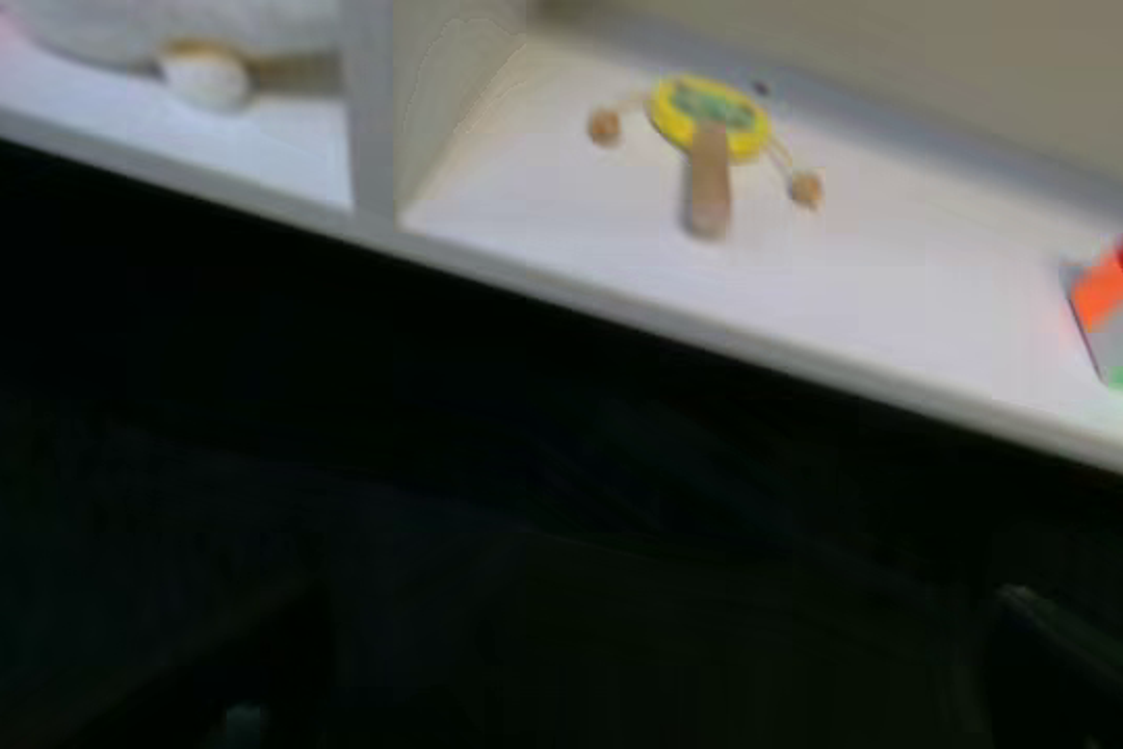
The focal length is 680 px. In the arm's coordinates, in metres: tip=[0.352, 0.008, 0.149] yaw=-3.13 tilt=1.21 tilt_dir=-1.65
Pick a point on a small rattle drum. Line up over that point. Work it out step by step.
Small rattle drum: pixel (710, 127)
Spot straight below the gripper: below the picture
Error right in the picture ≈ 0.026 m
Error up in the picture ≈ 0.209 m
Picture right, in the arm's axes = (cos(yaw), sin(yaw)) = (cos(-3.13), sin(-3.13)) = (-1.000, -0.012)
Picture up, in the arm's axes = (-sin(yaw), cos(yaw)) = (0.012, -1.000)
Move = error right · picture right + error up · picture up = 0.026 · (-1.000, -0.012) + 0.209 · (0.012, -1.000) = (-0.023, -0.209) m
New position = tip + move = (0.352, 0.008) + (-0.023, -0.209) = (0.329, -0.201) m
Distance to move = √((-0.023)² + (-0.209)²) = 0.210 m
Lined up before moving (within 0.02 m)? 0.210 ≥ 0.02, so no
